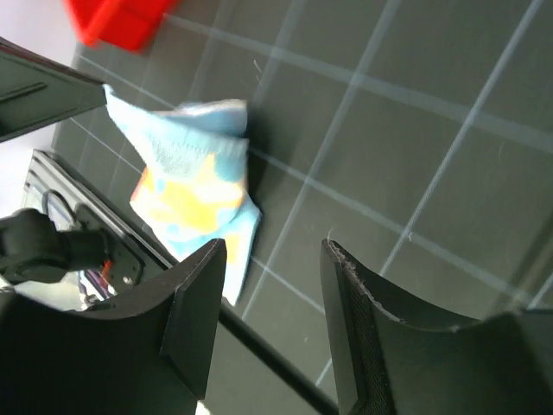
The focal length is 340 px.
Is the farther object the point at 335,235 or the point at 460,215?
the point at 335,235

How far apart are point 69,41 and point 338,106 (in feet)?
1.929

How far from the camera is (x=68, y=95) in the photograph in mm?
230

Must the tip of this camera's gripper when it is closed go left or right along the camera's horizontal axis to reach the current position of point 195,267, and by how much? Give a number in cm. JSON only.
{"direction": "left", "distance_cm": 2.2}

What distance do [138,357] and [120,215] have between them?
0.515 metres

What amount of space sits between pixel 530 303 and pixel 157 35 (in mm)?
534

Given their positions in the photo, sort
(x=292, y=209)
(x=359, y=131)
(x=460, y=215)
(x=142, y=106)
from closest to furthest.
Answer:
(x=460, y=215)
(x=359, y=131)
(x=292, y=209)
(x=142, y=106)

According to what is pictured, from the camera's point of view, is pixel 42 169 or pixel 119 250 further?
pixel 42 169

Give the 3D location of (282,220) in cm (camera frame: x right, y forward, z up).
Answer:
(0.5, 36.3, -1.4)

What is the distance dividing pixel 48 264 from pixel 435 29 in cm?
50.2

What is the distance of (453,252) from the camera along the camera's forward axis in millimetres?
273

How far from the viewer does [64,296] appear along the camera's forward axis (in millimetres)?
613

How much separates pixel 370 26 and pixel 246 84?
5.83 inches

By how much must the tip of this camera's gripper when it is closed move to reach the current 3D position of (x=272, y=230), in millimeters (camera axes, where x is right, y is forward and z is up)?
(-3, 220, -7)

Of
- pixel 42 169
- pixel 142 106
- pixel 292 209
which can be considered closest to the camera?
pixel 292 209

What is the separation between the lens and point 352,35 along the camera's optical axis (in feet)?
1.062

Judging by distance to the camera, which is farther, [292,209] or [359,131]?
[292,209]

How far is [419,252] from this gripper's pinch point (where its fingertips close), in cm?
18.7

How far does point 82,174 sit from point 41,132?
18.8 cm

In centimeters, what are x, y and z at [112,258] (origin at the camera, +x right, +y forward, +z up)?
(-25.2, 51.4, -7.8)

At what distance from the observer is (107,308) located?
6.8 centimetres

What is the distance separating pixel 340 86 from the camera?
1.078 ft

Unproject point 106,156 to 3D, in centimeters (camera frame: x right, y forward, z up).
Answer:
(-27.8, 54.6, 8.2)

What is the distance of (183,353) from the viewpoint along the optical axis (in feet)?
0.279

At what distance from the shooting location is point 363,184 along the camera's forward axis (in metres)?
0.315

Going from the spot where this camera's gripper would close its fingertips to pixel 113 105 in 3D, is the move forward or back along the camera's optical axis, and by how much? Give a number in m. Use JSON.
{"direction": "forward", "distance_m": 0.089}

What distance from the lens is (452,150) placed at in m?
0.275
